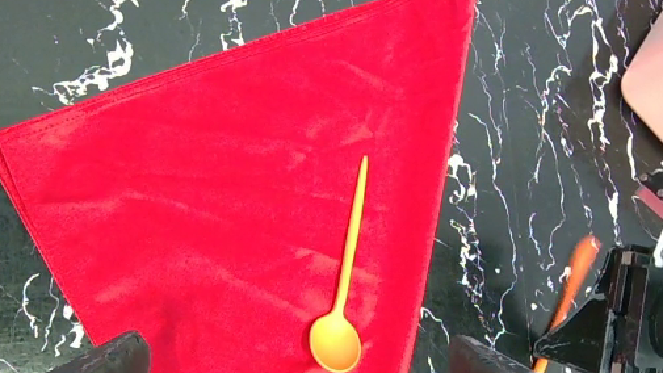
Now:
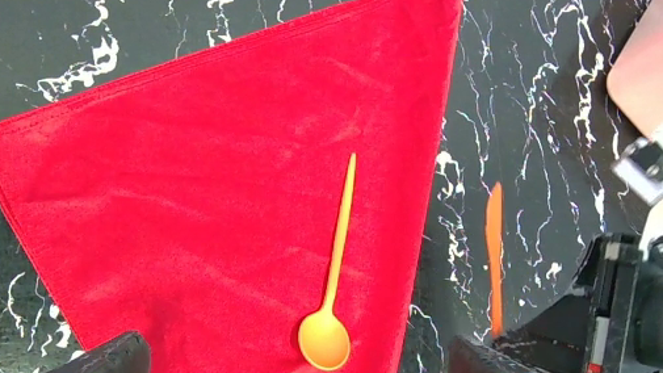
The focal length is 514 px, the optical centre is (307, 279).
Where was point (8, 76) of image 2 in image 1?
[25, 80]
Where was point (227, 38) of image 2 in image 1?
[240, 42]
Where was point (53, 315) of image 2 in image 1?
[66, 316]
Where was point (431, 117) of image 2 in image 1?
[443, 120]
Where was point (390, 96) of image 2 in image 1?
[402, 99]
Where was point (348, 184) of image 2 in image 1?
[359, 187]
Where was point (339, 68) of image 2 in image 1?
[351, 71]
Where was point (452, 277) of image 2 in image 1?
[463, 281]
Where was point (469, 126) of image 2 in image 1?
[481, 129]
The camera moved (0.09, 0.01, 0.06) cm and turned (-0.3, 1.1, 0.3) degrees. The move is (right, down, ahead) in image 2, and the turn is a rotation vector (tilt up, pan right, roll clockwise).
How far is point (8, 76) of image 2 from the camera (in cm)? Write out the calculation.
Same point in image 1: (25, 80)
Lens distortion: small
Without the rotation = (25, 80) rotated by (0.3, -1.1, -0.3) degrees = (10, 76)
Parallax in x = 10 - 8 = 2 px, too small to triangulate
Depth ~ 33.5 cm
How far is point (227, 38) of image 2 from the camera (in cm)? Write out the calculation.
Same point in image 1: (240, 42)
Lens distortion: small
Without the rotation = (240, 42) rotated by (0.3, -1.1, -0.3) degrees = (229, 38)
Parallax in x = 229 - 227 = 2 px, too small to triangulate
Depth ~ 39.6 cm
